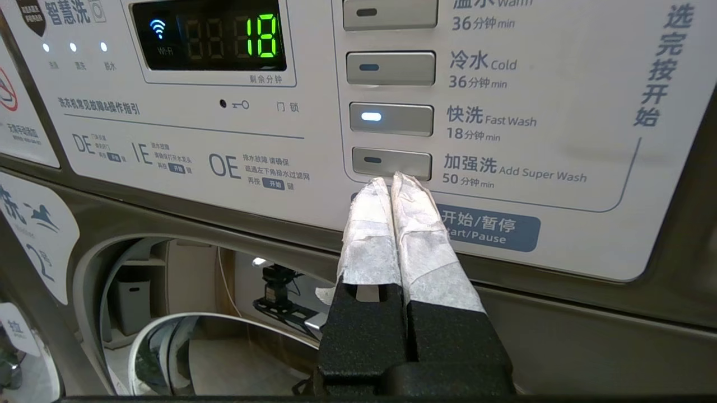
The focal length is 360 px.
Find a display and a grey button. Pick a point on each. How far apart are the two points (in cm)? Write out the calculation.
Display: at (198, 34), depth ≈ 14.4 cm
Grey button: at (374, 68), depth ≈ 11.9 cm
Offset across the image ≈ 7.4 cm
Depth offset = 14.4 - 11.9 = 2.5 cm
Distance = sqrt(offset across the image^2 + depth offset^2) = sqrt(7.4^2 + 2.5^2) = 7.8 cm
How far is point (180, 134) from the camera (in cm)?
17.1
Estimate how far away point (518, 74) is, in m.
0.103
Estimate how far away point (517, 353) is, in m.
0.148
